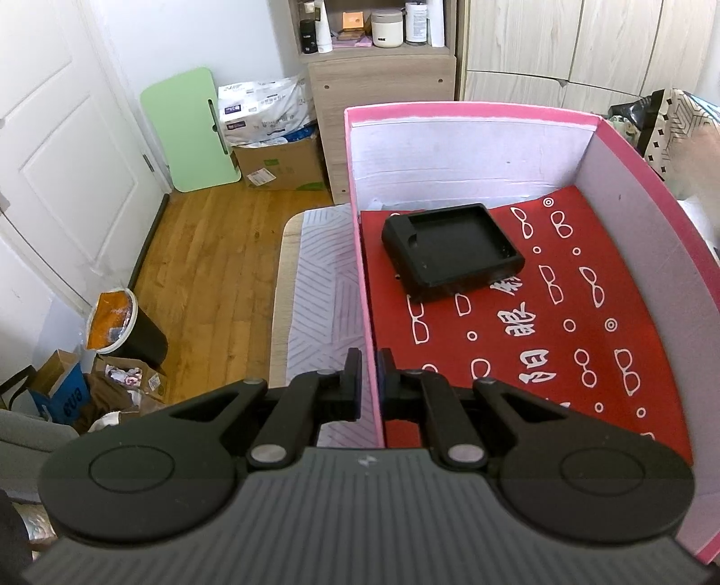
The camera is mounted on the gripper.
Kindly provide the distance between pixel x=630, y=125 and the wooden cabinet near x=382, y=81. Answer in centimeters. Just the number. 87.0
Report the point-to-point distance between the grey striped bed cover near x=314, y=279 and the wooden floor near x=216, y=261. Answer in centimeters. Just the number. 108.0
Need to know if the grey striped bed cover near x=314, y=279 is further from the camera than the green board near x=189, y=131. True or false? False.
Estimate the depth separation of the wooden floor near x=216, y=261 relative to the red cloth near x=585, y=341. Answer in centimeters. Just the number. 99.4
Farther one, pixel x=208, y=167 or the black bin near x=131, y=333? pixel x=208, y=167
